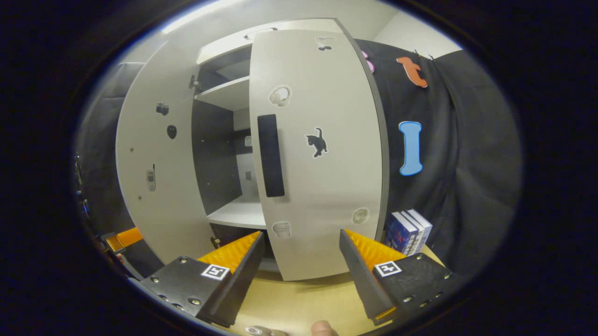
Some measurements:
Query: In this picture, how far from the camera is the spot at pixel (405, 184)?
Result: The depth of the spot at pixel (405, 184) is 64.0cm.
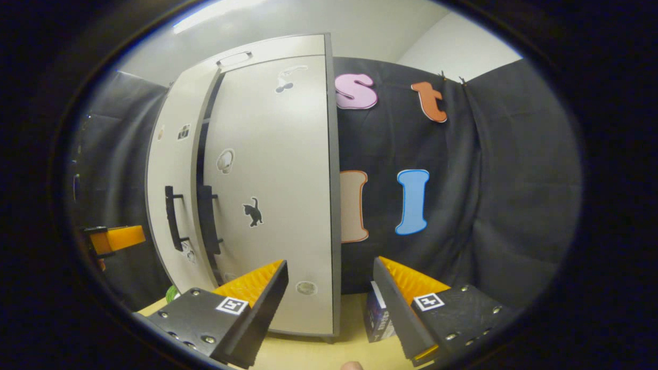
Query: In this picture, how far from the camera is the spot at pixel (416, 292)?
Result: The depth of the spot at pixel (416, 292) is 7.5cm.
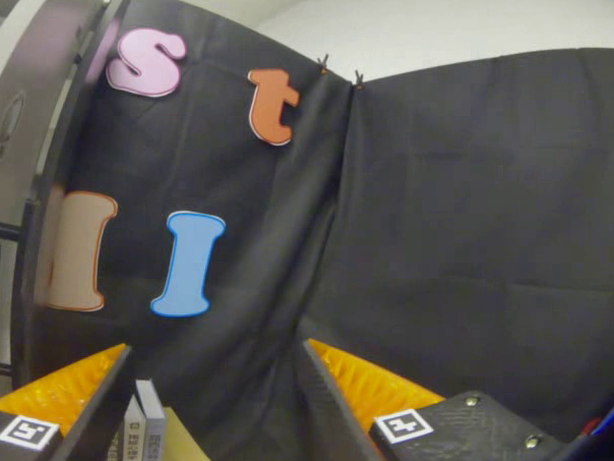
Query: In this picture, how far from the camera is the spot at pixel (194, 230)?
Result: The depth of the spot at pixel (194, 230) is 78.1cm.
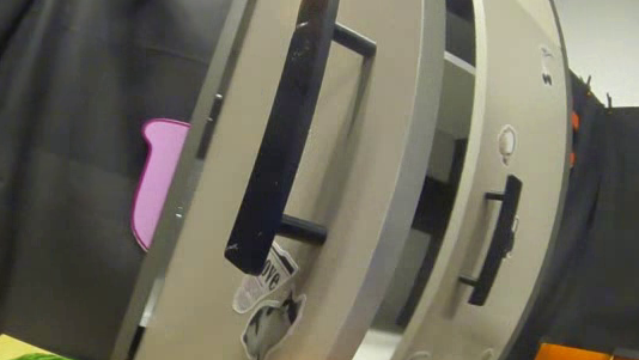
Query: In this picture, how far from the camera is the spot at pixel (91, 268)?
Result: The depth of the spot at pixel (91, 268) is 55.7cm.
